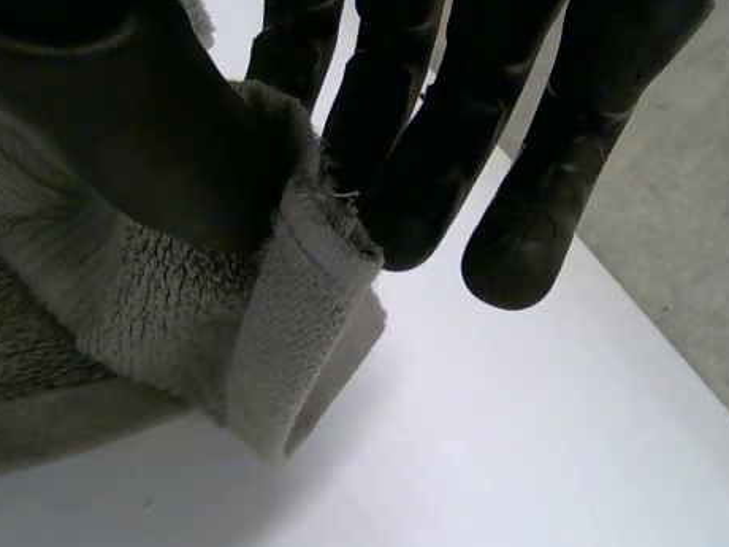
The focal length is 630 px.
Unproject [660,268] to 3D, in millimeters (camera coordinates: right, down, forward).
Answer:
(301, -4, 662)

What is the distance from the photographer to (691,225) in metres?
0.642

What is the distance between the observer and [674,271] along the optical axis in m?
0.656

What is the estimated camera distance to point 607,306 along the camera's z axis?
59.8cm

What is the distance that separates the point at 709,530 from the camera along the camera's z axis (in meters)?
0.436

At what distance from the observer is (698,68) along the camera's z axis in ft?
2.021

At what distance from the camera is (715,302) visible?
0.644 meters

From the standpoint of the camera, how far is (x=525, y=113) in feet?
2.256

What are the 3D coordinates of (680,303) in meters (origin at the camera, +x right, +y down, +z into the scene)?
(0.321, 0.032, 0.659)

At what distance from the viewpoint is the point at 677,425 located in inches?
20.50

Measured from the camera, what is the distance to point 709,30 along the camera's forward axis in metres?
0.607

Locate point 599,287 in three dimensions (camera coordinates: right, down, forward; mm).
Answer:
(225, 15, 620)
